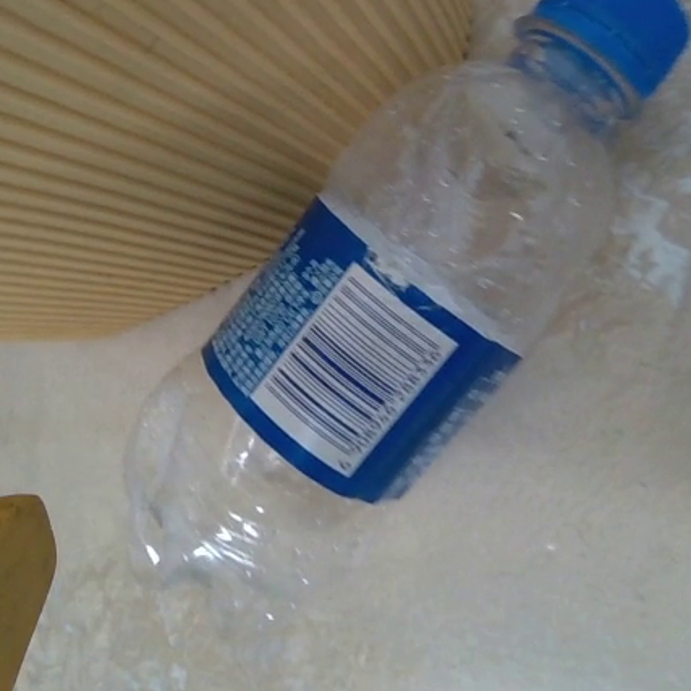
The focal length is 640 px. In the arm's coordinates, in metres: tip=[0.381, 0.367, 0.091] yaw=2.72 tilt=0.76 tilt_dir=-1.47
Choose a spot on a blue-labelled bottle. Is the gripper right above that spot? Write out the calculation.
Blue-labelled bottle: at (390, 353)
Going straight down, the gripper lands at: (499, 481)
Gap right in the picture ≈ -0.005 m
Gap up in the picture ≈ 0.028 m
Picture right, in the arm's axes = (cos(yaw), sin(yaw)) = (cos(2.72), sin(2.72)) = (-0.912, 0.409)
Picture up, in the arm's axes = (-sin(yaw), cos(yaw)) = (-0.409, -0.912)
Move = gap right × picture right + gap up × picture up = -0.005 × (-0.912, 0.409) + 0.028 × (-0.409, -0.912) = (-0.007, -0.028) m
Goal = tip + move = (0.381, 0.367) + (-0.007, -0.028) = (0.374, 0.339) m
Distance to move = √((-0.007)² + (-0.028)²) = 0.029 m
Lined up (within 0.02 m)? 0.029 ≥ 0.02, so no
